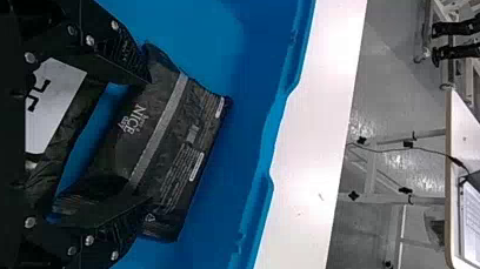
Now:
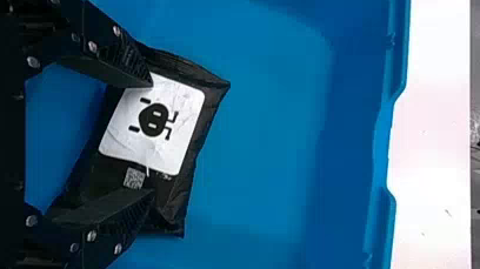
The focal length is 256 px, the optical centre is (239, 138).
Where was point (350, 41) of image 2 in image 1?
[260, 30]
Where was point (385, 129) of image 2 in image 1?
[275, 122]
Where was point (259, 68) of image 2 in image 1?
[164, 39]
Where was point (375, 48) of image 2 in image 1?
[280, 42]
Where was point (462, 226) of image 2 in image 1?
[329, 207]
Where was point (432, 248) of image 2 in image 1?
[304, 226]
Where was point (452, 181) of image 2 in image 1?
[328, 170]
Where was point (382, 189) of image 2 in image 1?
[264, 176]
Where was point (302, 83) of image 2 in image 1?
[210, 64]
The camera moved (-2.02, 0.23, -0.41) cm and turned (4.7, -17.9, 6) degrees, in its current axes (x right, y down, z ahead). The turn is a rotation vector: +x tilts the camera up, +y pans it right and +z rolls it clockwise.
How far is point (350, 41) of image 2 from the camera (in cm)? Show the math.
In image 1: (260, 30)
Lens distortion: small
Without the rotation = (260, 30) rotated by (-4.7, 17.9, -6) degrees = (332, 42)
Parallax in x = 332 - 350 = -18 px
Pixels from centre = 332 - 239 = 93 px
Depth = (focal length × move right - pixels from centre × move ahead) / parallax = (256 × (-2.02) - 93 × (-0.41)) / (-18) = (-517.12 - (-38.13)) / (-18) = -478.99 / (-18) = 26.6 cm
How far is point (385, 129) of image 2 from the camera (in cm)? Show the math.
In image 1: (275, 122)
Lens distortion: small
Without the rotation = (275, 122) rotated by (-4.7, 17.9, -6) degrees = (362, 134)
Parallax in x = 362 - 385 = -23 px
Pixels from centre = 362 - 239 = 123 px
Depth = (focal length × move right - pixels from centre × move ahead) / parallax = (256 × (-2.02) - 123 × (-0.41)) / (-23) = (-517.12 - (-50.43)) / (-23) = -466.69 / (-23) = 20.3 cm
